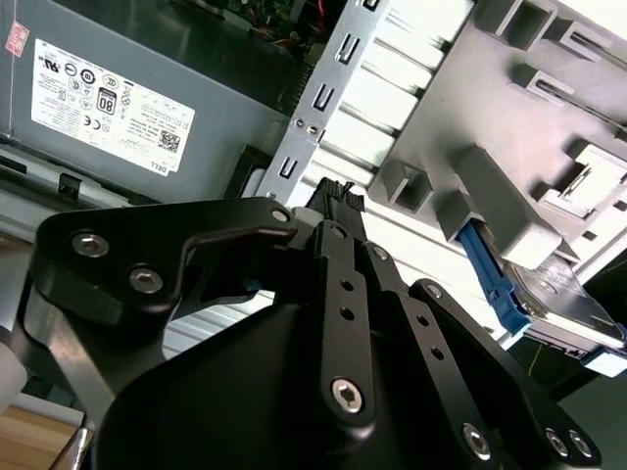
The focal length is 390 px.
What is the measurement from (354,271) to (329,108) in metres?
0.10

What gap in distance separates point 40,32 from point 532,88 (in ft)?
1.04

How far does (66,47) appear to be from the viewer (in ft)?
0.58

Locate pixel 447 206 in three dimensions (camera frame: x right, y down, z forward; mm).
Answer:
(131, -26, 375)

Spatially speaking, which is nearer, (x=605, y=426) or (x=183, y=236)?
(x=183, y=236)

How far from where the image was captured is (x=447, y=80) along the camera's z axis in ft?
1.05

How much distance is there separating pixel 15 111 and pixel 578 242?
1.589ft

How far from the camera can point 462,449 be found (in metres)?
0.06

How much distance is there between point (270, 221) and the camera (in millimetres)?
107

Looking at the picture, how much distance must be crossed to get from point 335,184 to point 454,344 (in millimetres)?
86

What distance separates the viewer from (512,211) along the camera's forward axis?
253 mm

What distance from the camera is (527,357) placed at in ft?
5.32

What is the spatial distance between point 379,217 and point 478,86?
0.15 metres

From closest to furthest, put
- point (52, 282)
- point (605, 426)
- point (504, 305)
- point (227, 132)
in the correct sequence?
1. point (52, 282)
2. point (227, 132)
3. point (504, 305)
4. point (605, 426)

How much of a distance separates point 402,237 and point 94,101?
0.31 meters

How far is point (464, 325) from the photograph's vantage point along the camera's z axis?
106 mm

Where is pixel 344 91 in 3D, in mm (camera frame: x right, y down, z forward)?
(14, -61, 168)

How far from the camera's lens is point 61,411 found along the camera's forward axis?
0.68 metres

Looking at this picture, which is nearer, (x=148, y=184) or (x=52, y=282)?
(x=52, y=282)

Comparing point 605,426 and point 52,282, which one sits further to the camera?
point 605,426

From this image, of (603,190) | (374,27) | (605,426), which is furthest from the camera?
(605,426)

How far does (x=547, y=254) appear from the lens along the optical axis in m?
0.24

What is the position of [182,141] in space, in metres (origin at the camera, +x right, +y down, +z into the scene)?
(-0.067, -0.047, 0.200)
